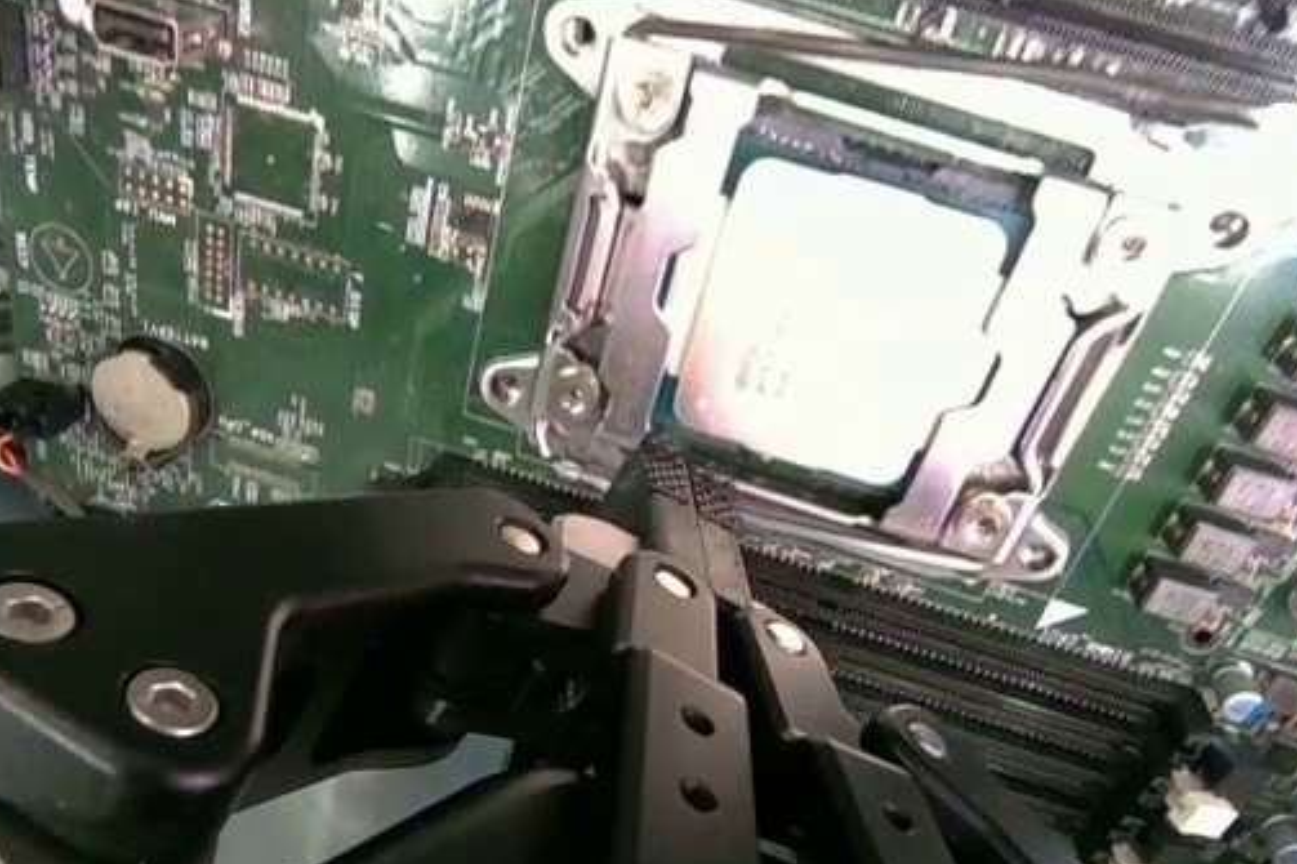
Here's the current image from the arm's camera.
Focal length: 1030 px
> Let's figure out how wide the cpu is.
approx. 4.4 cm
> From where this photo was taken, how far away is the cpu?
approx. 14.7 cm
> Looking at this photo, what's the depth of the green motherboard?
approx. 17.3 cm
